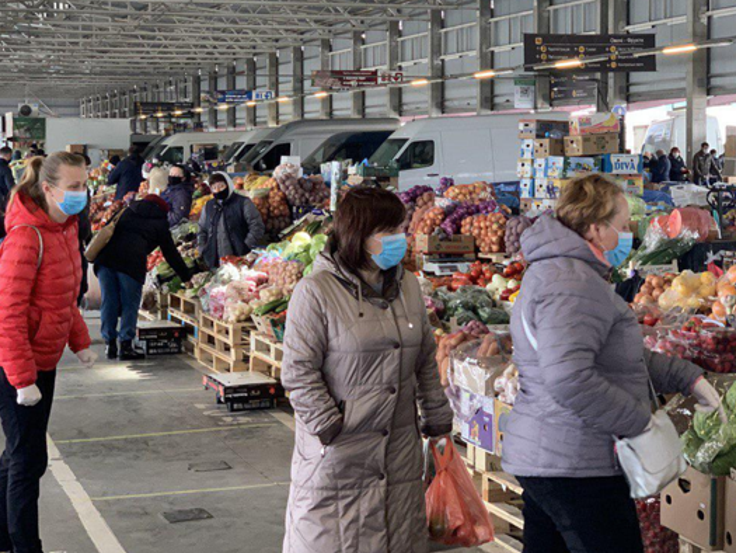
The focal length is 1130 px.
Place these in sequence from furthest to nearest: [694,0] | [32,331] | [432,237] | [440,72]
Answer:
[440,72]
[694,0]
[432,237]
[32,331]

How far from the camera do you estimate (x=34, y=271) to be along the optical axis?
4106 millimetres

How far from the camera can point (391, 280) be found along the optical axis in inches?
133

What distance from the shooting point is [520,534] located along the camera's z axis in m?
4.92

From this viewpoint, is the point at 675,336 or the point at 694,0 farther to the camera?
the point at 694,0

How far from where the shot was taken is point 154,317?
1137cm

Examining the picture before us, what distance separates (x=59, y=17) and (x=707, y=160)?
74.0ft

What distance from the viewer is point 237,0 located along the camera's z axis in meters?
26.8

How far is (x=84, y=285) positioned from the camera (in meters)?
9.01

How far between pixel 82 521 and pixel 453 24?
25011mm

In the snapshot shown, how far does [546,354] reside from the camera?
287 cm

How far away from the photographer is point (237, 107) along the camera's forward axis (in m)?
46.3

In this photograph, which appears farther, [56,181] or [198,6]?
[198,6]

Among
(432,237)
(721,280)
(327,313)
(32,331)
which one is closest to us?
(327,313)

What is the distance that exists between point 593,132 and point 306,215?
2.82 metres

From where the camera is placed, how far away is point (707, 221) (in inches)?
271

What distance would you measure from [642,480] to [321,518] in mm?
923

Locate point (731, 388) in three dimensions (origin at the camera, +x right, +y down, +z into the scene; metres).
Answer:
(1.31, 0.40, 4.07)

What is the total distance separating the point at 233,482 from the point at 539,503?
326 cm

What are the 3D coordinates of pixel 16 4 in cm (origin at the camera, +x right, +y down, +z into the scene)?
(-1017, -784, 3267)

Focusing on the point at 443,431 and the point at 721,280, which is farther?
the point at 721,280

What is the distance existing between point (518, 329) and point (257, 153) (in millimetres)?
19148

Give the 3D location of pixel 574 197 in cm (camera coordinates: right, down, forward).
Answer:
(55, -21, 304)
